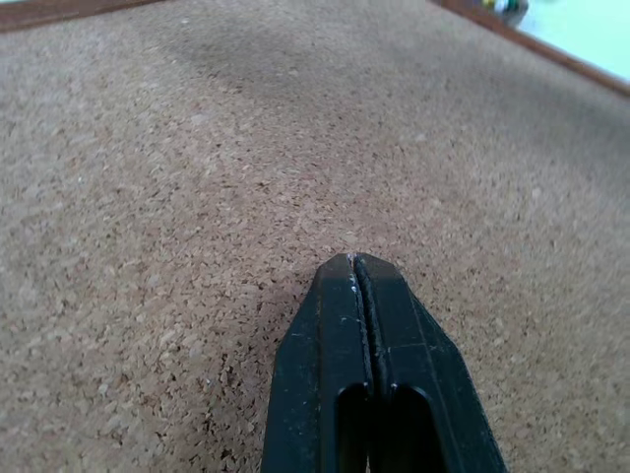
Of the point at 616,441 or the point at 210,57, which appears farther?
the point at 210,57

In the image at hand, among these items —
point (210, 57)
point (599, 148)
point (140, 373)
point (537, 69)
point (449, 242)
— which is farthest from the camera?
point (537, 69)

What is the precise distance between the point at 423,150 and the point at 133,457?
5.34 inches

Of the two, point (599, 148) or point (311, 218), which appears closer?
point (311, 218)

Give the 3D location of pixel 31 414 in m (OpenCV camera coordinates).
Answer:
(-0.056, 0.035, 0.076)

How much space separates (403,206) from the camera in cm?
13.2

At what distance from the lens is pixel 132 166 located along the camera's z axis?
11.7 cm

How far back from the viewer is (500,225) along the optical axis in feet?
0.45

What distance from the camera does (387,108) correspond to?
0.17 meters

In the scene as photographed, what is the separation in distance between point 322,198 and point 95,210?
2.59 inches

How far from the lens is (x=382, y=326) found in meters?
0.07

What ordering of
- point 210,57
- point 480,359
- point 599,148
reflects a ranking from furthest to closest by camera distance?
point 599,148 → point 210,57 → point 480,359

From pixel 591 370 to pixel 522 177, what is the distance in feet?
0.26

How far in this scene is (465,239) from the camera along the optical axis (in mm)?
129

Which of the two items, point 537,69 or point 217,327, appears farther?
point 537,69

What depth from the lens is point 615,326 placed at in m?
0.12

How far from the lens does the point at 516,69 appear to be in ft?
0.72

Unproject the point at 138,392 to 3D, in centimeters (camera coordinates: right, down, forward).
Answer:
(-3.7, 3.3, 8.2)

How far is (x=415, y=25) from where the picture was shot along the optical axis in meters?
0.23

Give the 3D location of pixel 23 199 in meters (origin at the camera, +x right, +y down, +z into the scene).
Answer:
(-0.078, -0.010, 0.103)

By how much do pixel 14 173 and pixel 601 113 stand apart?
26.7 cm

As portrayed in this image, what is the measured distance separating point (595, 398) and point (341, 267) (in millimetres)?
80

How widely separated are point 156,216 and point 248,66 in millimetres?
87
